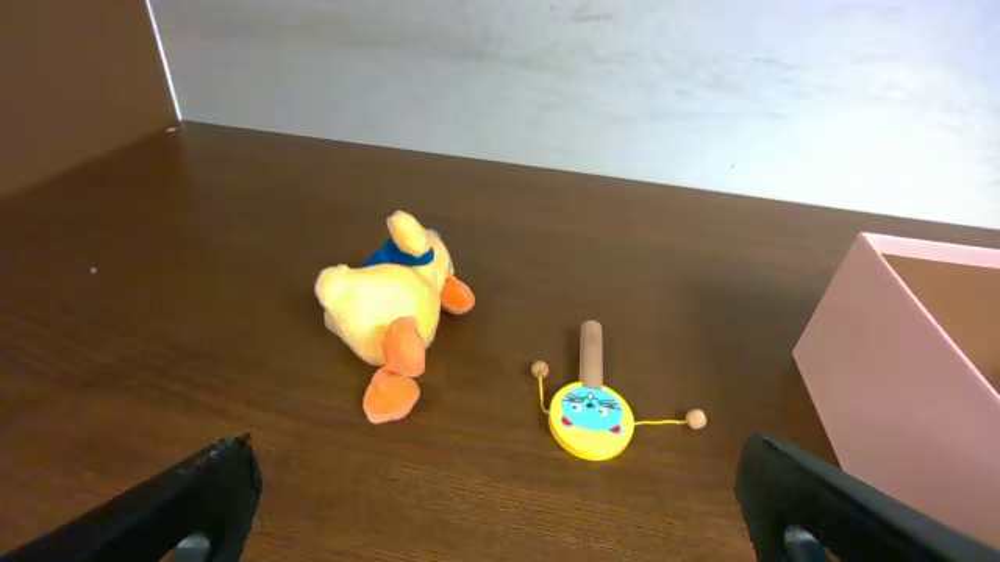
> Gripper needs to go left or right to reach the box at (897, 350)?
Right
> Left or right of the claw is the toy at (383, 298)?
Left
> How deep is the toy at (383, 298) relative to the fingertips, in the gripper's pointing direction?
7.8 inches
> Does the TCP fall short of the box after 8 inches along its heading?
No
